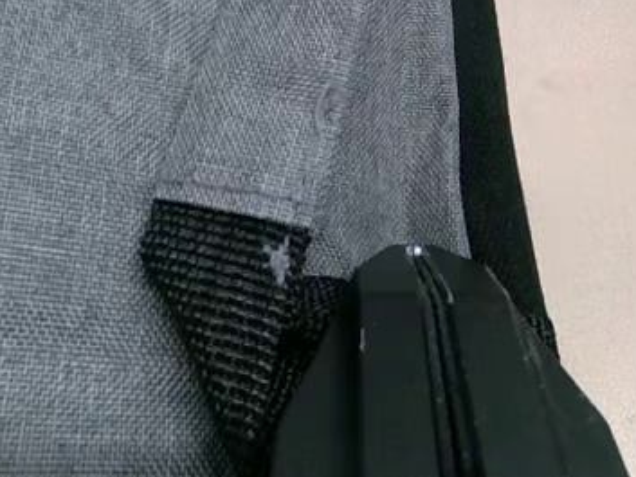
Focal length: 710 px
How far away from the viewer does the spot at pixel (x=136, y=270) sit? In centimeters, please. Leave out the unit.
8.7
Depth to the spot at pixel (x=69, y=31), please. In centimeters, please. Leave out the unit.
9.8
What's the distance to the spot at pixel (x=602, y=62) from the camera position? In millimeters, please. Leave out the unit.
153
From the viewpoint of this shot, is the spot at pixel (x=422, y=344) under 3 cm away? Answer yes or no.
no
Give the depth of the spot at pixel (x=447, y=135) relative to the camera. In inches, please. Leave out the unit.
4.3
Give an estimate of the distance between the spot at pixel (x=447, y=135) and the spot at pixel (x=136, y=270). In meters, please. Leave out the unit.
0.052
